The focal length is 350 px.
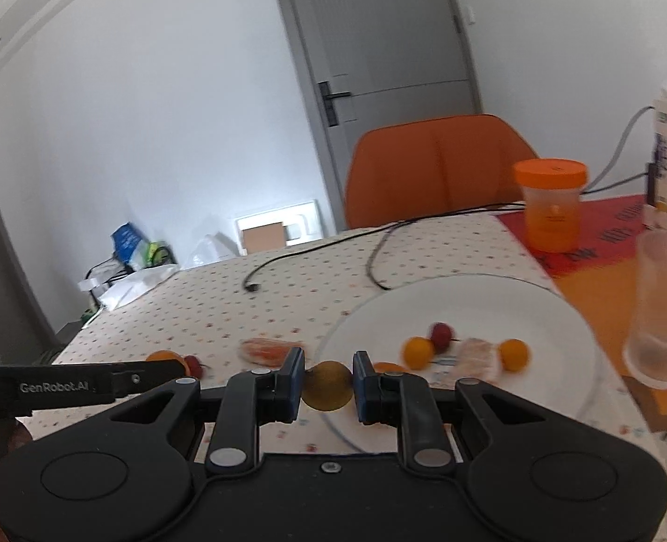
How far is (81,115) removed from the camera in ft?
5.303

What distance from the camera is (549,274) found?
346 mm

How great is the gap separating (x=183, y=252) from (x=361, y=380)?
2107 millimetres

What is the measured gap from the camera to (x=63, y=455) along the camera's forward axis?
44 millimetres

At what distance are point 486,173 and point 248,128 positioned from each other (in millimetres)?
1341

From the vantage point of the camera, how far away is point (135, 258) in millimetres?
1774

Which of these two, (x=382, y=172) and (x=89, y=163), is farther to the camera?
(x=89, y=163)

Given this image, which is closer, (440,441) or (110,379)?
(440,441)

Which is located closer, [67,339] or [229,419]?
[229,419]

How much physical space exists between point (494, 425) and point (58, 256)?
291.4 centimetres

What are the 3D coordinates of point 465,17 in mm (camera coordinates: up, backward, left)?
(1261, -1297, -655)

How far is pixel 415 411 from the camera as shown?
0.245ft

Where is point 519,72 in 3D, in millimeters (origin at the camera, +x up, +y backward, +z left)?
(767, -1041, -716)

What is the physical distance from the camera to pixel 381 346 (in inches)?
11.32

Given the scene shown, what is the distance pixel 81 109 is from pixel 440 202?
2.193m

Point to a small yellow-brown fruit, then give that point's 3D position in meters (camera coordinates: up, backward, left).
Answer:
[327, 386], at (-0.042, -0.123, 0.002)

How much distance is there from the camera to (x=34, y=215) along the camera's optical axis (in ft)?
6.252

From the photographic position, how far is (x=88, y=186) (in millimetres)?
1821
